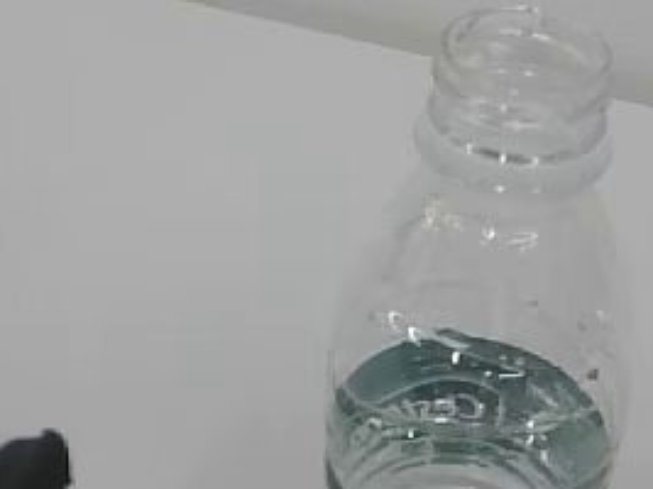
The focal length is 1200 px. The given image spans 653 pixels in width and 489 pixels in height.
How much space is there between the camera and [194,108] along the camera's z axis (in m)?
0.495

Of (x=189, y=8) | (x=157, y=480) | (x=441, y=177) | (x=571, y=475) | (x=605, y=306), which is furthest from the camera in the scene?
(x=189, y=8)

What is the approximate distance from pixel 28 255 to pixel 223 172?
3.21 inches

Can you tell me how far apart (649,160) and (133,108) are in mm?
210

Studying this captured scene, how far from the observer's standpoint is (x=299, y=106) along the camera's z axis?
499 millimetres

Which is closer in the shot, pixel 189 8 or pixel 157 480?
pixel 157 480

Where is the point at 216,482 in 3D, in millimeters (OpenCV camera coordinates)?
(-31, 68, 345)

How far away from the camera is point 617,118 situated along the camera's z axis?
19.59 inches

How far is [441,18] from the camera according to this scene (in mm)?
539

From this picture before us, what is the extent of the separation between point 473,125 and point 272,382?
19.5 cm

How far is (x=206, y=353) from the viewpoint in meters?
0.386

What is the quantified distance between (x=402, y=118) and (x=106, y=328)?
0.164 m

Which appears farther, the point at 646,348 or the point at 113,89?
the point at 113,89

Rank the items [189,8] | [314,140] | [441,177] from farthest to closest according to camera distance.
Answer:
[189,8]
[314,140]
[441,177]

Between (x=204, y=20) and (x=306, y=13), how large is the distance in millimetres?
50

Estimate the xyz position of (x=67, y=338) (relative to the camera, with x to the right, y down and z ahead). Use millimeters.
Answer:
(-83, 30, 389)

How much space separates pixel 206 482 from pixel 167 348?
0.186 ft

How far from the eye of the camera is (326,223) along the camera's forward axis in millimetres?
439

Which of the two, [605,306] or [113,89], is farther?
[113,89]

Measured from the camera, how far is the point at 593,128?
0.642 ft

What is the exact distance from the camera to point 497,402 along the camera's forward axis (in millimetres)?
223

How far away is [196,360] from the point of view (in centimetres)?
38.3

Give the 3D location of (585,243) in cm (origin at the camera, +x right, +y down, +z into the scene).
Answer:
(9.5, 0.0, 43.5)
